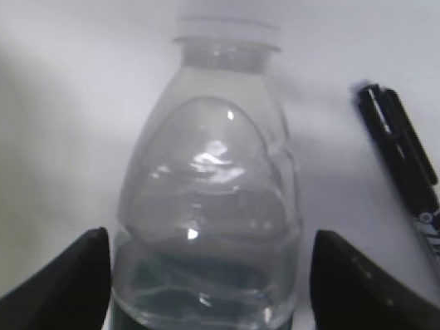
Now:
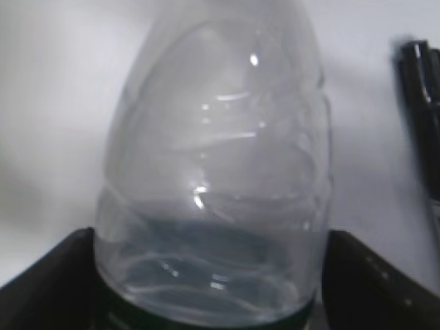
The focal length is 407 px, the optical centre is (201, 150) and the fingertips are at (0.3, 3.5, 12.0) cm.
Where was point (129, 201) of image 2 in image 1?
[141, 241]
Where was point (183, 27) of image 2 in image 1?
[178, 102]
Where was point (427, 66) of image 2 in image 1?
[382, 105]
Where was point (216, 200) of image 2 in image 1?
[210, 240]
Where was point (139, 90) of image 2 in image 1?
[145, 150]
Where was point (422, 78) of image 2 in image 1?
[380, 115]
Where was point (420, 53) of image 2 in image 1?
[374, 95]
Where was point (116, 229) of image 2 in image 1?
[129, 263]
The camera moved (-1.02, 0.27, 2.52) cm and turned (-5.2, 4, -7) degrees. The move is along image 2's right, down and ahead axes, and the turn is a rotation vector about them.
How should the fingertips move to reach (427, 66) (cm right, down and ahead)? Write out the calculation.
Same point in image 1: (382, 105)
Lens distortion: small
With the camera's turn undone = (382, 105) rotated by (5.2, -4, 7) degrees = (357, 90)
Parallax in x = 357 - 427 = -70 px
Pixels from centre = 357 - 201 = 156 px
Depth = (focal length · move right - pixels from centre · move ahead) / parallax = (407 · (-1.02) - 156 · 2.52) / (-70) = (-415.14 - 393.12) / (-70) = -808.26 / (-70) = 11.5 cm
Right of the camera = (x - centre x) · depth / focal length = (427 - 201) · 11.5 / 407 = 6.4 cm
Down from the camera = (y - centre y) · depth / focal length = (66 - 150) · 11.5 / 407 = -2.4 cm
Offset = (right, down, depth) - fingertips = (6.4, -2.4, 11.5) - (0.3, 3.5, 12.0) = (6.1, -5.9, -0.5) cm
If I closed now, would that point be between the fingertips? no
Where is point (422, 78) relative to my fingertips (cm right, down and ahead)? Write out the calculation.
Same point in image 1: (380, 115)
Lens distortion: small
With the camera's turn undone = (380, 115) rotated by (5.2, -4, 7) degrees = (354, 99)
Parallax in x = 354 - 422 = -68 px
Pixels from centre = 354 - 201 = 153 px
Depth = (focal length · move right - pixels from centre · move ahead) / parallax = (407 · (-1.02) - 153 · 2.52) / (-68) = (-415.14 - 385.56) / (-68) = -800.7 / (-68) = 11.8 cm
Right of the camera = (x - centre x) · depth / focal length = (422 - 201) · 11.8 / 407 = 6.4 cm
Down from the camera = (y - centre y) · depth / focal length = (78 - 150) · 11.8 / 407 = -2.1 cm
Offset = (right, down, depth) - fingertips = (6.4, -2.1, 11.8) - (0.3, 3.5, 12.0) = (6.1, -5.6, -0.2) cm
If I closed now, would that point be between the fingertips? no
